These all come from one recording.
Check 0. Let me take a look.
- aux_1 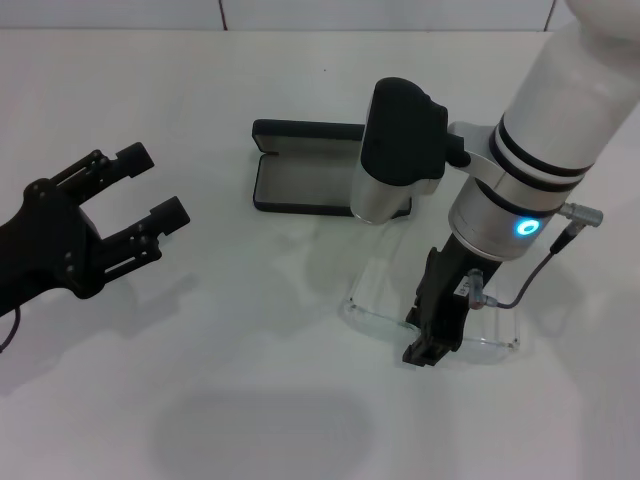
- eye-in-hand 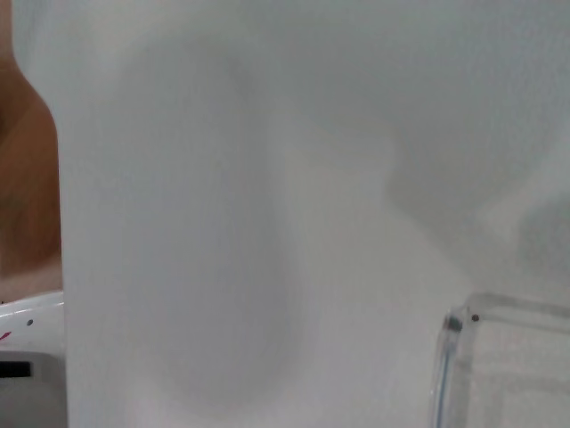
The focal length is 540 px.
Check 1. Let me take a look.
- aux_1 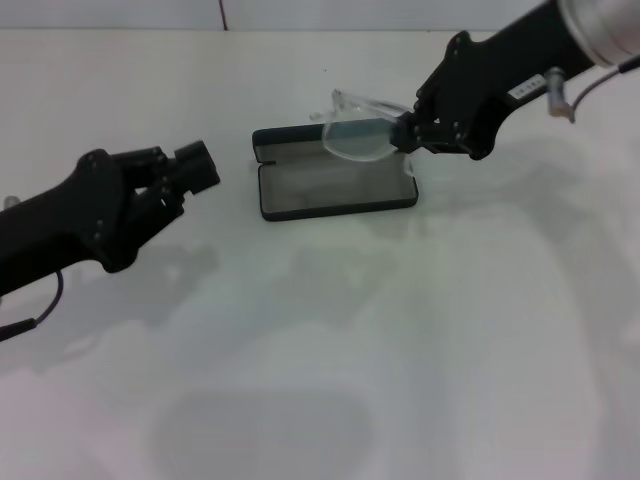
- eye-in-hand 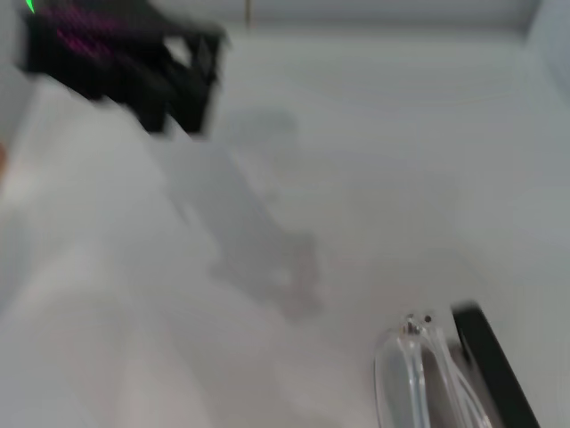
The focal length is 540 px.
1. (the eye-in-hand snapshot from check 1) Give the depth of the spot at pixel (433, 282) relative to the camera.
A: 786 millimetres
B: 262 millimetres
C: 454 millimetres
C
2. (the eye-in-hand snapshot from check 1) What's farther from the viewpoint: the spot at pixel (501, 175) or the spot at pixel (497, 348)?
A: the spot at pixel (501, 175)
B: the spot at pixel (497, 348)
A
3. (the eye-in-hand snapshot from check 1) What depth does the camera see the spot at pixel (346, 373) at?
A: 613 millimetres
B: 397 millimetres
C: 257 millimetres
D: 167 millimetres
B
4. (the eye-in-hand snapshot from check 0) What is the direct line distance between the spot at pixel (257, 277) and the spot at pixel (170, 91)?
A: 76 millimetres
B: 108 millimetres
B
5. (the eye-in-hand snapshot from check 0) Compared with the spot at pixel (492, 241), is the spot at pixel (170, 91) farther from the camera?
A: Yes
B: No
A
